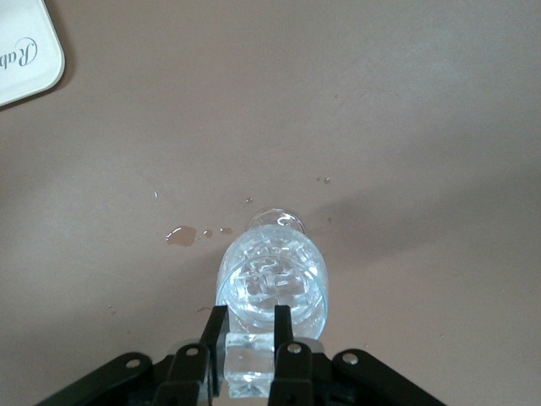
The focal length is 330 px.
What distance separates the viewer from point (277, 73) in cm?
36.2

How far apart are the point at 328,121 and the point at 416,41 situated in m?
0.127

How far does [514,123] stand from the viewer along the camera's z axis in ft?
1.178

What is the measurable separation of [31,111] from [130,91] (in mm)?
119

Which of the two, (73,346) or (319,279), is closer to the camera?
(319,279)

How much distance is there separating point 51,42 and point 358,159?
0.368 metres

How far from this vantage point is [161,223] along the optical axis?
1.260 feet

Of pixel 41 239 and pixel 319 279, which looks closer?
pixel 319 279

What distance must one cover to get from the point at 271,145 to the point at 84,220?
0.786 ft

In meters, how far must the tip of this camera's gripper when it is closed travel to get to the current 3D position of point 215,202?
0.231

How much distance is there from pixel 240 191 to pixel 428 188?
21.4cm

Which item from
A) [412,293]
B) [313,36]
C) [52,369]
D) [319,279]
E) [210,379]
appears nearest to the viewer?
[210,379]

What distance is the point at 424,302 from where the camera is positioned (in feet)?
1.259

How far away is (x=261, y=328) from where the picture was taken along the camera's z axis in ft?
0.604

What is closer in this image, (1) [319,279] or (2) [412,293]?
(1) [319,279]

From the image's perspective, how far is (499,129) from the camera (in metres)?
0.360

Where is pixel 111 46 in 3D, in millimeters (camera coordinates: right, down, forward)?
(-181, -178, 365)

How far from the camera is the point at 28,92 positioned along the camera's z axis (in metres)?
0.368

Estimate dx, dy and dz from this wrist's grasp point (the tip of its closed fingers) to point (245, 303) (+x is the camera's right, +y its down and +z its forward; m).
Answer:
(-0.005, -0.003, 0.024)

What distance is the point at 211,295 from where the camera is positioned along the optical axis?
1.285 ft

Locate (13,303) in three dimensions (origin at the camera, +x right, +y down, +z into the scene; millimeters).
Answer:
(-320, 122, 401)

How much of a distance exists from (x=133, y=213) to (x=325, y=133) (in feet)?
0.794

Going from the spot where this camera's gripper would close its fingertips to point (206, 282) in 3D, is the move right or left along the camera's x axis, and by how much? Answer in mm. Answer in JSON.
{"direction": "left", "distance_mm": 68}

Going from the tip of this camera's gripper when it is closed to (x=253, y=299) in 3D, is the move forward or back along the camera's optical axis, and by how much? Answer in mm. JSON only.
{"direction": "forward", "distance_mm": 26}

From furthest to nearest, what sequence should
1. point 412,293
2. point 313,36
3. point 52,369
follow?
point 52,369, point 412,293, point 313,36

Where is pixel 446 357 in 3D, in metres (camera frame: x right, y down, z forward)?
(0.210, 0.184, 0.390)

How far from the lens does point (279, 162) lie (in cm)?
37.2
